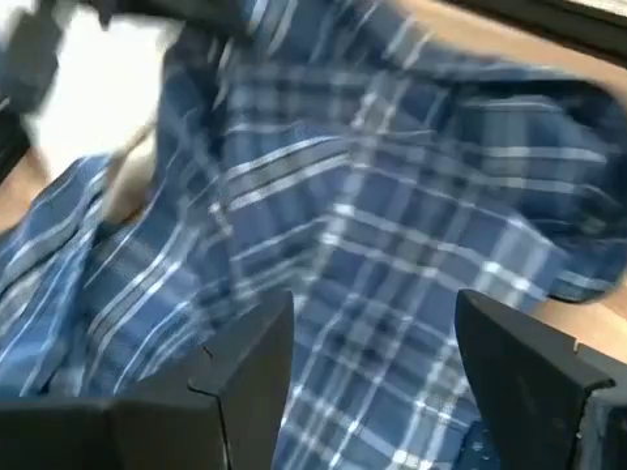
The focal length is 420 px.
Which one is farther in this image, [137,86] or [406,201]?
[137,86]

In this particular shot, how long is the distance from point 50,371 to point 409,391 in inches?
10.56

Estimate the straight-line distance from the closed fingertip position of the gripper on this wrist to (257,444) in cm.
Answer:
4.6

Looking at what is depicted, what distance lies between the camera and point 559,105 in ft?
0.78

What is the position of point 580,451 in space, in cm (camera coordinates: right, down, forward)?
(3.8, 3.1, 5.8)

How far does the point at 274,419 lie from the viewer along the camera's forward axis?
87 millimetres

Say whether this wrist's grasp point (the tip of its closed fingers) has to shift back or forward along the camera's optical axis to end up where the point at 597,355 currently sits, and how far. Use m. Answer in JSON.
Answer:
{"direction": "back", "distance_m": 0.042}

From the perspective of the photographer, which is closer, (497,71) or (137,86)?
(497,71)

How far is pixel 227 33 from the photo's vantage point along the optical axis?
241 millimetres

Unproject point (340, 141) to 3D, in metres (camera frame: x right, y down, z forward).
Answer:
(0.018, -0.060, 0.272)

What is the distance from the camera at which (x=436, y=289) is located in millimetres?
226

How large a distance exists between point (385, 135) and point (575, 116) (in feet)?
0.36

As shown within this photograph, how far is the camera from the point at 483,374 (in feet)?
0.28

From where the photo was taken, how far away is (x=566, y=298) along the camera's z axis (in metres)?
0.22

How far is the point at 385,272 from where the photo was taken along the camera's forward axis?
0.24 meters

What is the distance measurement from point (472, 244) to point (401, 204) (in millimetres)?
46

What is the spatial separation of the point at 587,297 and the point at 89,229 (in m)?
0.37

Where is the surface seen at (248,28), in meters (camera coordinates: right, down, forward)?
(-0.036, -0.116, 0.240)

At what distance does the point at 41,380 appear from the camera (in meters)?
0.32

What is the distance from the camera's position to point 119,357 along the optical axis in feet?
0.98

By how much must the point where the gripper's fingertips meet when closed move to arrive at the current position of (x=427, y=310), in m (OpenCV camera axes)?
(0.045, 0.021, 0.116)

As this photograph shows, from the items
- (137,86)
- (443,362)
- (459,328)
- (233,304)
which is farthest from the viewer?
(137,86)

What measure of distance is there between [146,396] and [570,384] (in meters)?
0.06

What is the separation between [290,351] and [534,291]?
0.17m

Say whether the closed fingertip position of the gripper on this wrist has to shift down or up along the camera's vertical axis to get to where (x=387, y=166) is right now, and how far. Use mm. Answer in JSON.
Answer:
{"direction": "up", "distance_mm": 61}

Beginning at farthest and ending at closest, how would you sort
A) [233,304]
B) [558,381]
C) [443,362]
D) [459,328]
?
[233,304] > [443,362] > [459,328] > [558,381]

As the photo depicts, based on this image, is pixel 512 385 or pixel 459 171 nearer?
pixel 512 385
